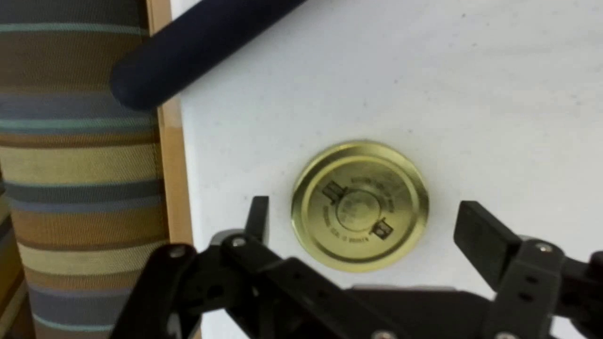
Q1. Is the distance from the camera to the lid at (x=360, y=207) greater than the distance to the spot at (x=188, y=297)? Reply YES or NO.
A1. YES

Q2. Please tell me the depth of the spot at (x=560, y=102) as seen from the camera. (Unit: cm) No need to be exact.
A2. 16cm.

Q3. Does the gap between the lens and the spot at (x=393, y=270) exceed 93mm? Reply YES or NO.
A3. YES

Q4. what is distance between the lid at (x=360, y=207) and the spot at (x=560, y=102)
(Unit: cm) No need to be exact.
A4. My estimate is 11cm.

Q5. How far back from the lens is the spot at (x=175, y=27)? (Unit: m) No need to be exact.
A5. Looks like 0.13m.

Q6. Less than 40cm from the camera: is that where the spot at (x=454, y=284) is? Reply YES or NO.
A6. YES

